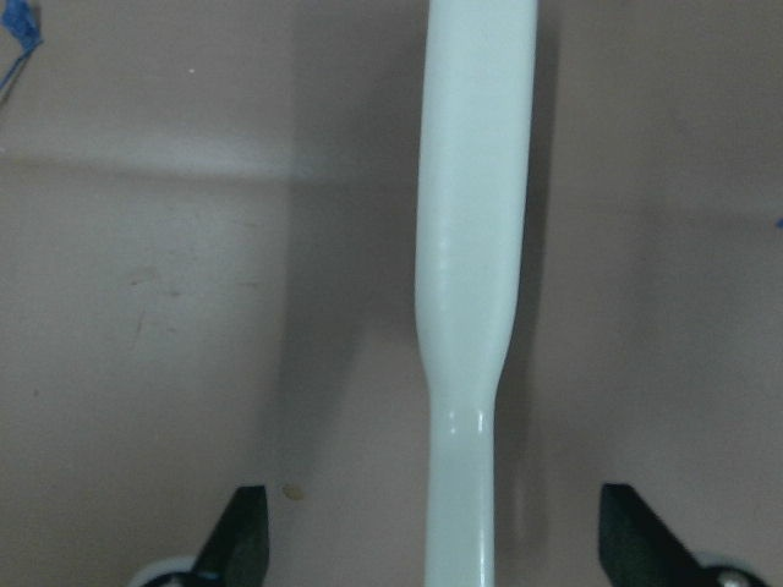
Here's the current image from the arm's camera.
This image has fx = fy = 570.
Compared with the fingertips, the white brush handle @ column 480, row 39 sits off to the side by 2 centimeters right.
